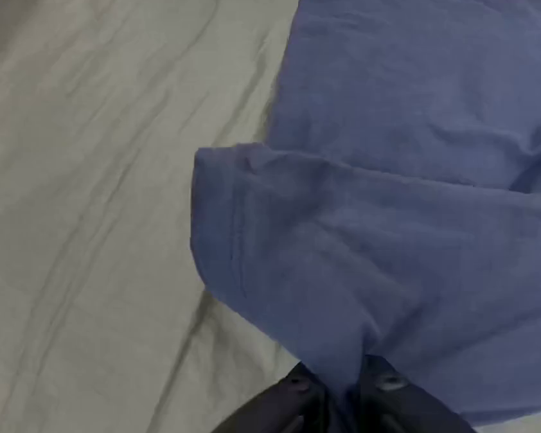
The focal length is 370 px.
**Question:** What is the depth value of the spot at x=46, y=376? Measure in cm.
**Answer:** 16.0 cm

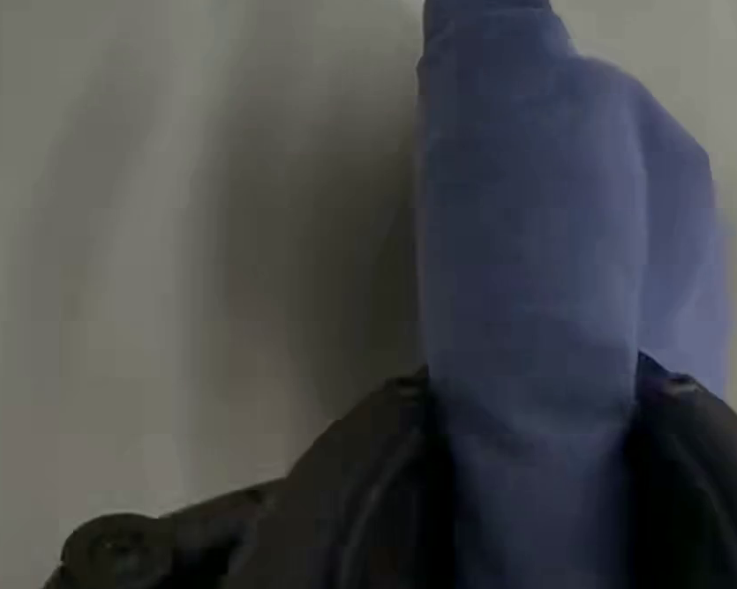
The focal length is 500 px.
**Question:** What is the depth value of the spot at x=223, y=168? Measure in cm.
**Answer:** 12.5 cm

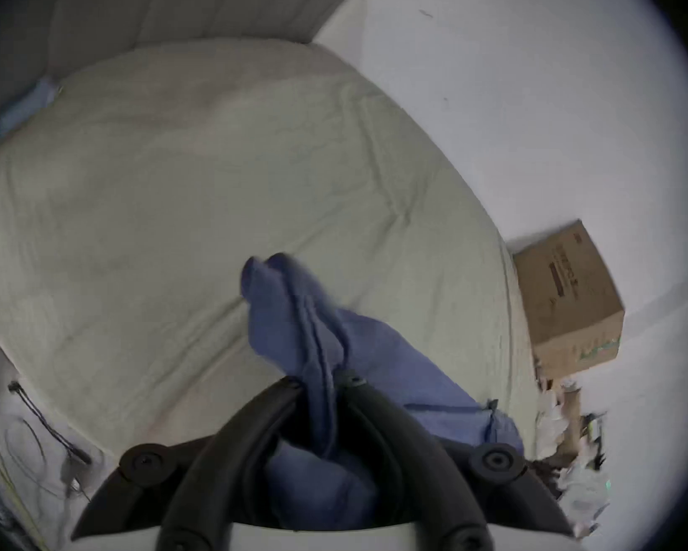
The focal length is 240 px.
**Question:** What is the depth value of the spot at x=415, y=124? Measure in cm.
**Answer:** 88.4 cm

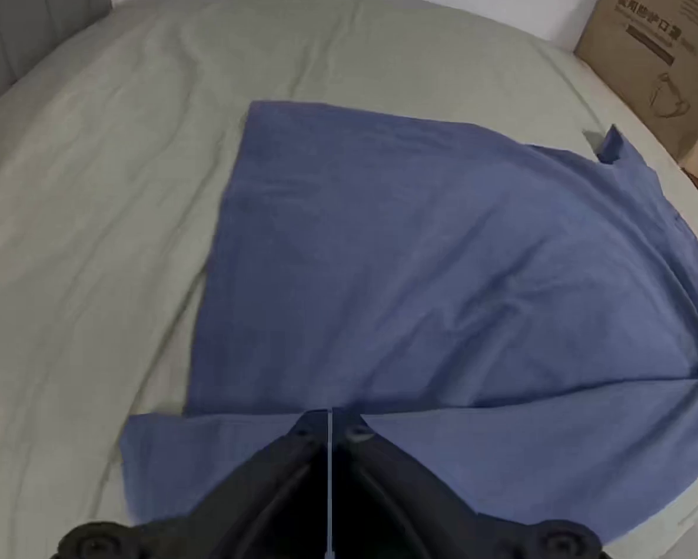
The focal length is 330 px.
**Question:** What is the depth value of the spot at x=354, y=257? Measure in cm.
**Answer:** 21.7 cm

